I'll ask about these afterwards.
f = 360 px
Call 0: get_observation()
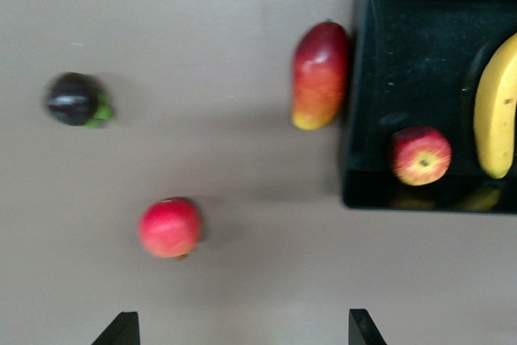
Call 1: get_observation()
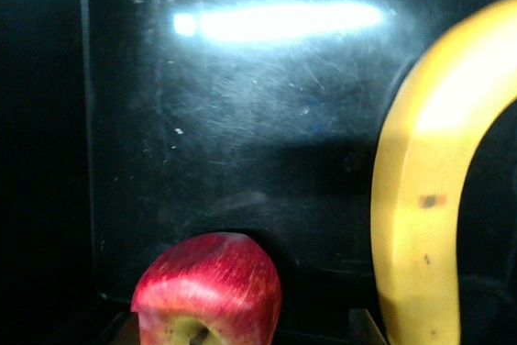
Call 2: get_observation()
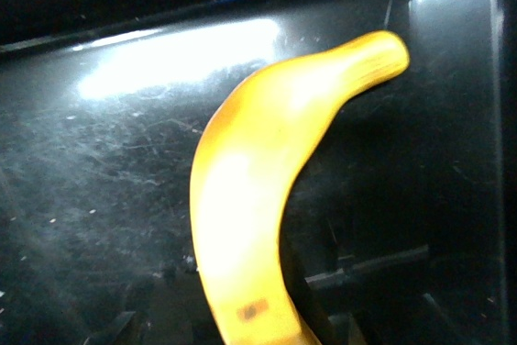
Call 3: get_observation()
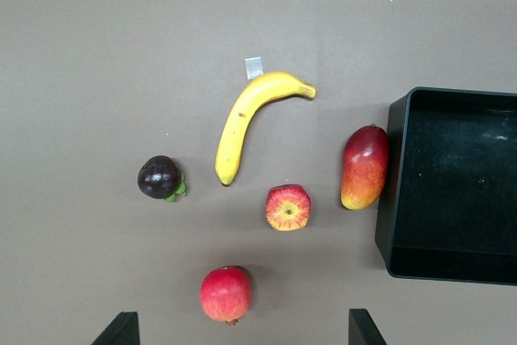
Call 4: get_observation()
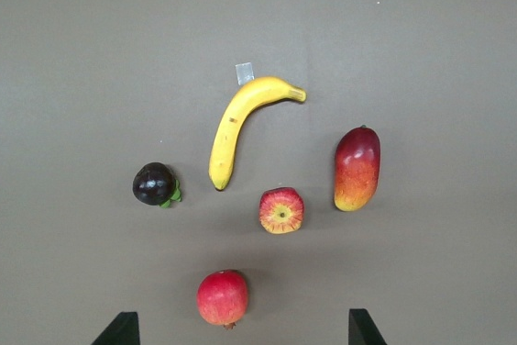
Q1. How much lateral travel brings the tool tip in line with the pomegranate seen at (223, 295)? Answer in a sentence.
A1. Taken left-right from the claw, the pomegranate seen at (223, 295) is located 0.056 m left.

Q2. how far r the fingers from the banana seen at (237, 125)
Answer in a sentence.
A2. The gap between the jaw tips and the banana seen at (237, 125) is about 0.368 m.

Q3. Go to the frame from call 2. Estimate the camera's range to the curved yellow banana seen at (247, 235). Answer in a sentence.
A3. In camera coordinates, the curved yellow banana seen at (247, 235) has a depth of 0.128 m.

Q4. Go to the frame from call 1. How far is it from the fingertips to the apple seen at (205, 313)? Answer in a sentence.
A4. The Euclidean distance from the gripper fingertips to the apple seen at (205, 313) is 0.025 m.

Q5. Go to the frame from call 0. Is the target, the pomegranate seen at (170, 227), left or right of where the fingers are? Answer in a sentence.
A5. With respect to the fingers, the pomegranate seen at (170, 227) is located on the left.

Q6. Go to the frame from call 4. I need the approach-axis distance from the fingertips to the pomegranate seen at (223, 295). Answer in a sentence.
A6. Along where the gripper points, the separation between its tips and the pomegranate seen at (223, 295) is 0.337 m.

